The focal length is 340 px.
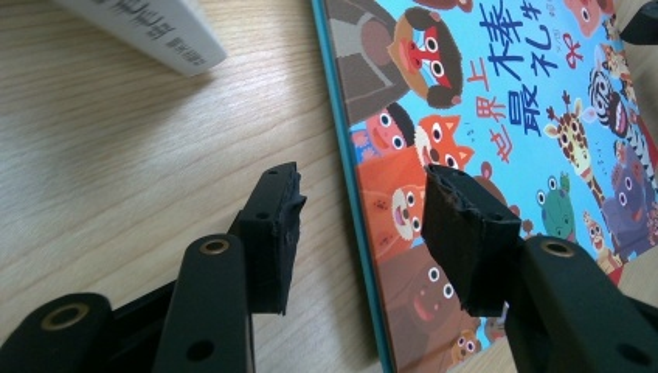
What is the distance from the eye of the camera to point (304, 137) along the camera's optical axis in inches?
5.24

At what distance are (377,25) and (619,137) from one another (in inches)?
8.00

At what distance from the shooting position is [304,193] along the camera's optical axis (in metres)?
0.130

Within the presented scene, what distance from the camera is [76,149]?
0.097 m

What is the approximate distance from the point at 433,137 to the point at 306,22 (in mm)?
71

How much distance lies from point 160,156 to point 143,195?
0.013m

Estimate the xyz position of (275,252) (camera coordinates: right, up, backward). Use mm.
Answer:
(-12, -14, -74)

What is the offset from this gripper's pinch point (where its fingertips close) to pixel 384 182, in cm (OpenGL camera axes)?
(1.0, 0.3, -1.2)

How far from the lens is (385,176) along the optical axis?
124 millimetres

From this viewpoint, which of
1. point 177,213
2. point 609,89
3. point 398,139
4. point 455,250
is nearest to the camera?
point 455,250

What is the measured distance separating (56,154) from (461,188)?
0.367 ft

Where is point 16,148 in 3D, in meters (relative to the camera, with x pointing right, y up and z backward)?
(-0.085, 0.010, -0.090)

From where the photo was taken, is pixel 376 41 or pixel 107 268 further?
pixel 376 41

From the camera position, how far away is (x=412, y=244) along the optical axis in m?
0.126

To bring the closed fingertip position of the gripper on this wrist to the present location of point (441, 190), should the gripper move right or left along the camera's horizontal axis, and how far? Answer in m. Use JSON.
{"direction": "right", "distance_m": 0.020}

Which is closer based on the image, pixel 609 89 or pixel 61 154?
pixel 61 154

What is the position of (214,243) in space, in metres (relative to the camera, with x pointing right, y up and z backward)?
(-0.024, -0.012, -0.071)

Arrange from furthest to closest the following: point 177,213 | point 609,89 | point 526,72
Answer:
1. point 609,89
2. point 526,72
3. point 177,213

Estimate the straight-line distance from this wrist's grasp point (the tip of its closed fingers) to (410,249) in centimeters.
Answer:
3.3

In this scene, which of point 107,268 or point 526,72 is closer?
point 107,268

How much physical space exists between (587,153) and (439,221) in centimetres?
16.9

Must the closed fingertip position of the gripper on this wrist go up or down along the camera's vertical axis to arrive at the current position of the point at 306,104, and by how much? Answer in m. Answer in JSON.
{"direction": "up", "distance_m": 0.035}

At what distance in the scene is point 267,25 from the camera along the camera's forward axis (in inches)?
5.19

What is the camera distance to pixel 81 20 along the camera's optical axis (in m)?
0.101

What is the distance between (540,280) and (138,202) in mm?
106

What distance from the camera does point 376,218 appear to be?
12.0cm

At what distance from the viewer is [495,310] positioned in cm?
7.8
